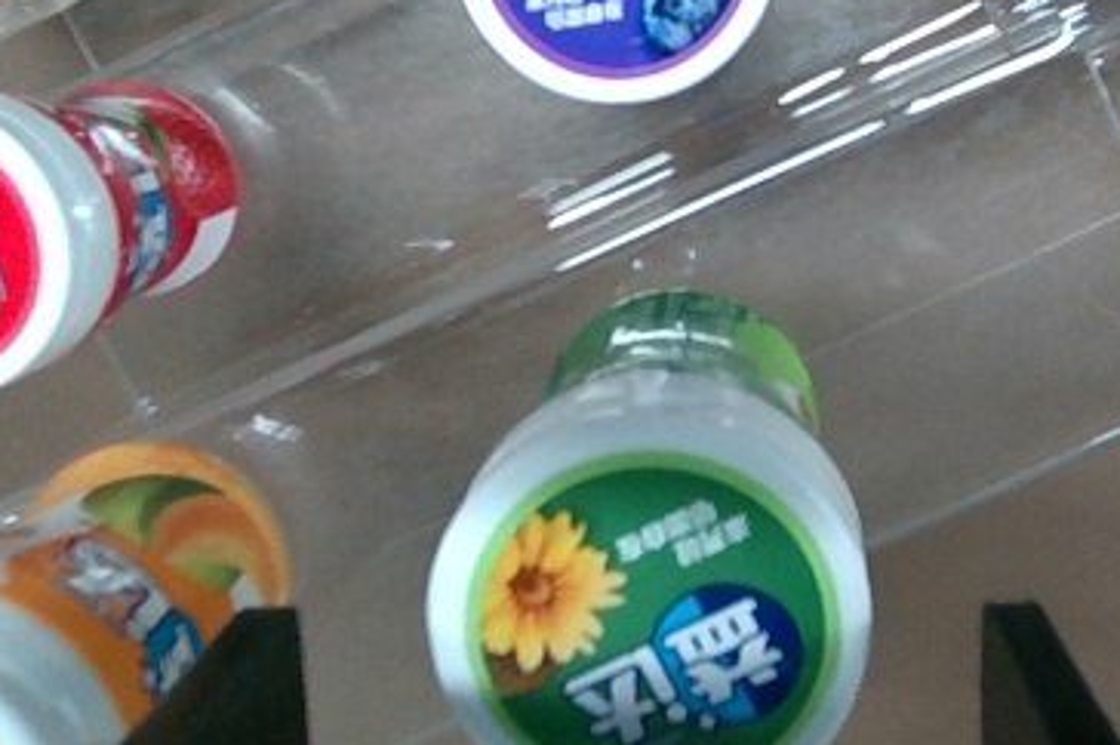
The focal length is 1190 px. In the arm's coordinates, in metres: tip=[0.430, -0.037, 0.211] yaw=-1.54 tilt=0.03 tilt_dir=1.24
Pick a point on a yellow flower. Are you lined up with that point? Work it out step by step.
Yellow flower: at (546, 592)
Going straight down, the gripper lands at: (653, 618)
Offset right in the picture ≈ -0.012 m
Offset up in the picture ≈ 0.009 m
Picture right, in the arm's axes = (cos(yaw), sin(yaw)) = (cos(-1.54), sin(-1.54)) = (0.031, -1.000)
Picture up, in the arm's axes = (-sin(yaw), cos(yaw)) = (1.000, 0.031)
Move = offset right · picture right + offset up · picture up = -0.012 · (0.031, -1.000) + 0.009 · (1.000, 0.031) = (0.009, 0.012) m
Goal = tip + move = (0.430, -0.037) + (0.009, 0.012) = (0.439, -0.025) m
Distance to move = √(0.009² + 0.012²) = 0.015 m
Lined up (within 0.02 m)? 0.015 < 0.02, so yes
